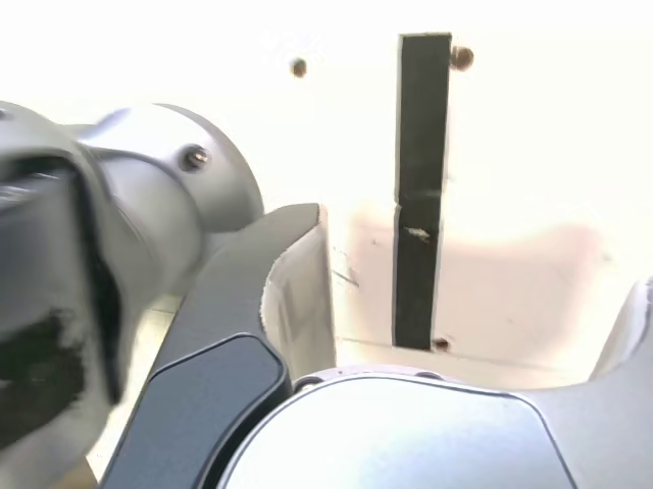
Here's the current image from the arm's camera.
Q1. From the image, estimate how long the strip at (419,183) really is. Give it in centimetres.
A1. approximately 14.9 centimeters

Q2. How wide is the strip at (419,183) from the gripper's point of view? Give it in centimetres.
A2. approximately 1.9 centimeters

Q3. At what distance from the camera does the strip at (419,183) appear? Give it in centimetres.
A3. approximately 17.2 centimeters

